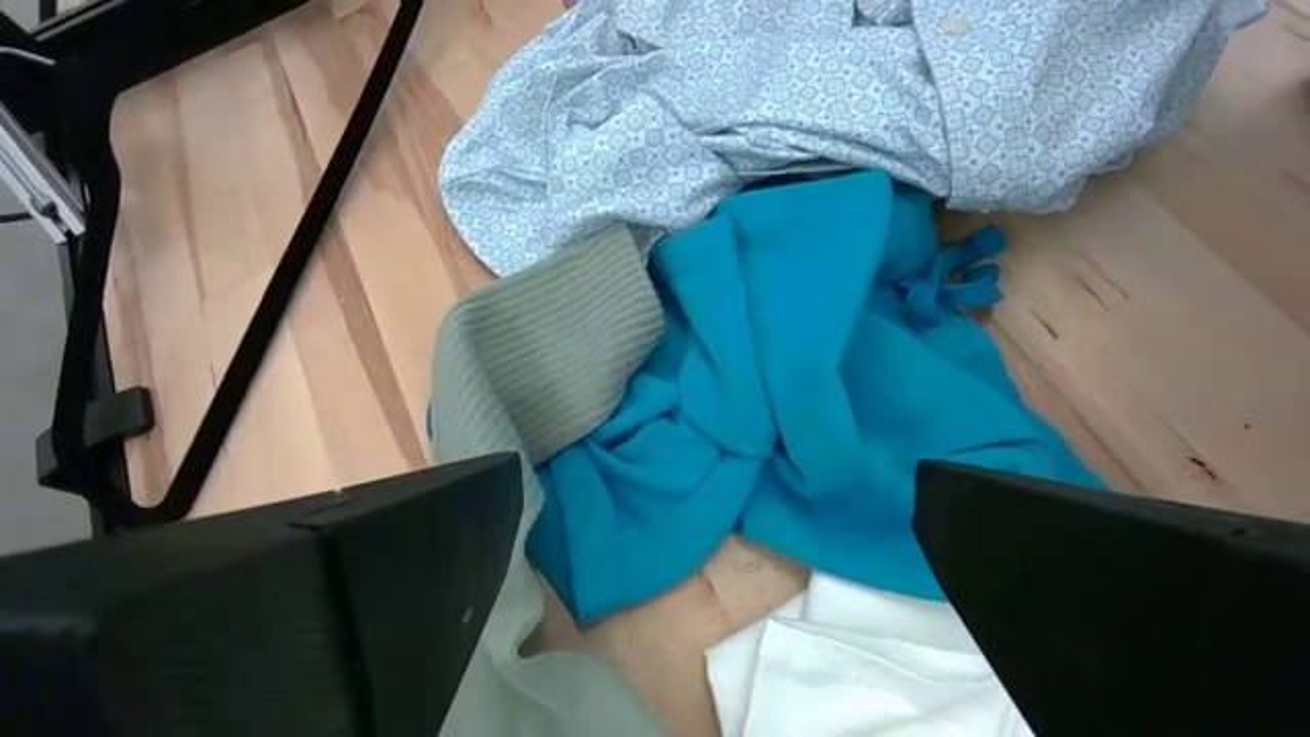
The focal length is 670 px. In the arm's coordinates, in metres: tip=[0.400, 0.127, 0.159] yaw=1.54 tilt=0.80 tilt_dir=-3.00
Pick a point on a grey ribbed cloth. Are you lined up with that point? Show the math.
Grey ribbed cloth: at (547, 338)
Going straight down, the gripper lands at: (760, 598)
Gap right in the picture ≈ -0.077 m
Gap up in the picture ≈ 0.096 m
Picture right, in the arm's axes = (cos(yaw), sin(yaw)) = (cos(1.54), sin(1.54)) = (0.031, 1.000)
Picture up, in the arm's axes = (-sin(yaw), cos(yaw)) = (-1.000, 0.031)
Move = gap right × picture right + gap up × picture up = -0.077 × (0.031, 1.000) + 0.096 × (-1.000, 0.031) = (-0.098, -0.074) m
Goal = tip + move = (0.400, 0.127) + (-0.098, -0.074) = (0.302, 0.053) m
Length of the move = √((-0.098)² + (-0.074)²) = 0.123 m
Lined up (within 0.02 m)? 0.123 ≥ 0.02, so no
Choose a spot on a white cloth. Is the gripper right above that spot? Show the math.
White cloth: at (856, 664)
Going straight down, the gripper lands at: (760, 598)
Gap right in the picture ≈ 0.033 m
Gap up in the picture ≈ -0.024 m
Picture right, in the arm's axes = (cos(yaw), sin(yaw)) = (cos(1.54), sin(1.54)) = (0.031, 1.000)
Picture up, in the arm's axes = (-sin(yaw), cos(yaw)) = (-1.000, 0.031)
Move = gap right × picture right + gap up × picture up = 0.033 × (0.031, 1.000) + (-0.024) × (-1.000, 0.031) = (0.025, 0.032) m
Goal = tip + move = (0.400, 0.127) + (0.025, 0.032) = (0.425, 0.159) m
Length of the move = √(0.025² + 0.032²) = 0.041 m
Lined up (within 0.02 m)? 0.041 ≥ 0.02, so no
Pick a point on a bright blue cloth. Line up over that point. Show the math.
Bright blue cloth: at (821, 377)
Going straight down, the gripper lands at: (760, 598)
Gap right in the picture ≈ 0.028 m
Gap up in the picture ≈ 0.070 m
Picture right, in the arm's axes = (cos(yaw), sin(yaw)) = (cos(1.54), sin(1.54)) = (0.031, 1.000)
Picture up, in the arm's axes = (-sin(yaw), cos(yaw)) = (-1.000, 0.031)
Move = gap right × picture right + gap up × picture up = 0.028 × (0.031, 1.000) + 0.070 × (-1.000, 0.031) = (-0.069, 0.030) m
Goal = tip + move = (0.400, 0.127) + (-0.069, 0.030) = (0.331, 0.157) m
Length of the move = √((-0.069)² + 0.030²) = 0.075 m
Lined up already (within 0.02 m)? 0.075 ≥ 0.02, so no
